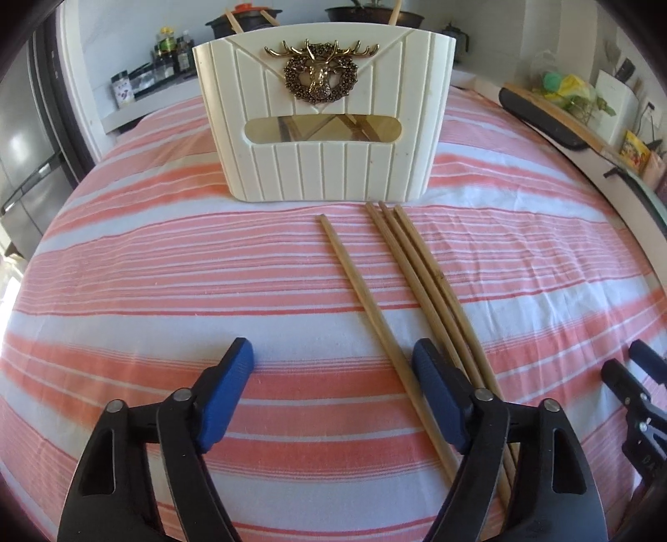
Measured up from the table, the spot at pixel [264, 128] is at 5.6cm.
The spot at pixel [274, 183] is 1.5cm above the table.
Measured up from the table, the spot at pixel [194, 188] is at 0.0cm.
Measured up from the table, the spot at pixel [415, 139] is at 5.1cm.
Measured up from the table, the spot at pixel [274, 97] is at 7.7cm.
